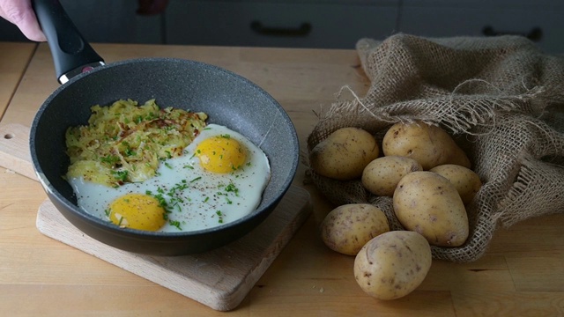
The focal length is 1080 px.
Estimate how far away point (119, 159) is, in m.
1.11
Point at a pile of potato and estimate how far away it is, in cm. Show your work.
Location: (411, 192)
Endpoints: (387, 298), (404, 123)
Apparent size = sqrt((404 - 387)**2 + (298 - 123)**2) = 176 px
Physical size ~ 17.3 cm
Depth = focal length * physical size / apparent size = 1080 * 17.3 / 176 = 106.2 cm
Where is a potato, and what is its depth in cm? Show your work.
Location: (423, 144)
Endpoints: (384, 135), (469, 159)
Apparent size = sqrt((469 - 384)**2 + (159 - 135)**2) = 88 px
Physical size ~ 9.2 cm
Depth = focal length * physical size / apparent size = 1080 * 9.2 / 88 = 112.9 cm
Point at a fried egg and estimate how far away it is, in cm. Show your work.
Location: (186, 187)
Endpoints: (85, 210), (269, 166)
Apparent size = sqrt((269 - 85)**2 + (210 - 166)**2) = 189 px
Physical size ~ 18.8 cm
Depth = focal length * physical size / apparent size = 1080 * 18.8 / 189 = 107.4 cm
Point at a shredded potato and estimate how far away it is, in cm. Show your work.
Location: (129, 142)
Endpoints: (70, 158), (206, 117)
Apparent size = sqrt((206 - 70)**2 + (158 - 117)**2) = 142 px
Physical size ~ 14.9 cm
Depth = focal length * physical size / apparent size = 1080 * 14.9 / 142 = 113.3 cm
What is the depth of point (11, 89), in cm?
127.8
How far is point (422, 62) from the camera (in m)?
1.26
